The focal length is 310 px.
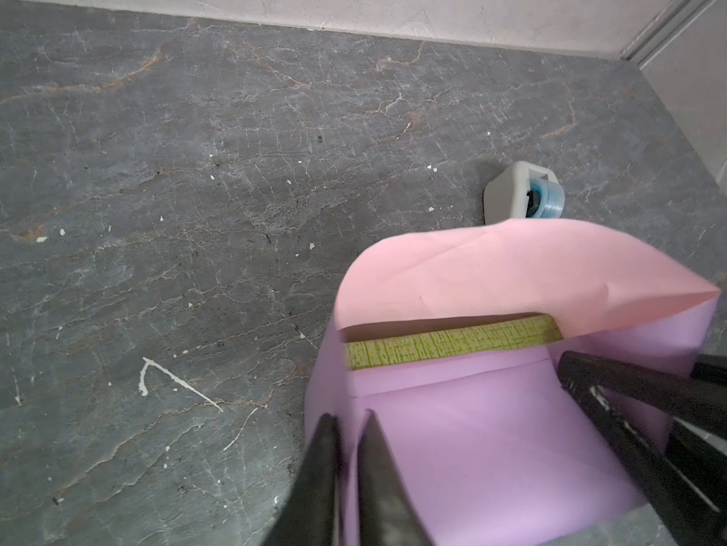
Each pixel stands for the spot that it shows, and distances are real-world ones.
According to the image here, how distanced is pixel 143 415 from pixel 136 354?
0.134 ft

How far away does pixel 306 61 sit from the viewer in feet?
1.184

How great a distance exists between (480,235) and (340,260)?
177mm

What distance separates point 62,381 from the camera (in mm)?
202

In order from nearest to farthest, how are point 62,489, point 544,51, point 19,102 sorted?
point 62,489 < point 19,102 < point 544,51

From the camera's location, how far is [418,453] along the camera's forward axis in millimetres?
120

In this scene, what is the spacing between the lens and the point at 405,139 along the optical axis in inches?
14.06

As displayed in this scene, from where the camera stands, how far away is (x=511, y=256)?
0.434ft

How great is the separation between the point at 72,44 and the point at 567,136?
23.96 inches

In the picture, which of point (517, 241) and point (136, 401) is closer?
point (517, 241)

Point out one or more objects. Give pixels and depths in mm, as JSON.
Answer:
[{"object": "gift box", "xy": [448, 347], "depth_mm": 143}, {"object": "paper", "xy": [477, 449], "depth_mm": 127}]

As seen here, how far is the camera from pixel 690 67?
524mm

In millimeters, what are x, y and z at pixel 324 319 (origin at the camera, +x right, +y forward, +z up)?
(-35, 264, -36)

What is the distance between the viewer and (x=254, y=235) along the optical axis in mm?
272

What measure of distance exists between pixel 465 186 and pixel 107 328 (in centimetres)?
36.5

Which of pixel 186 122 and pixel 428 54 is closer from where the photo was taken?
pixel 186 122

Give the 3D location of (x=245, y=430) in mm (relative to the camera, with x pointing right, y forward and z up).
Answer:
(-87, 222, -107)

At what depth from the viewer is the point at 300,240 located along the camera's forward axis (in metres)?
0.282
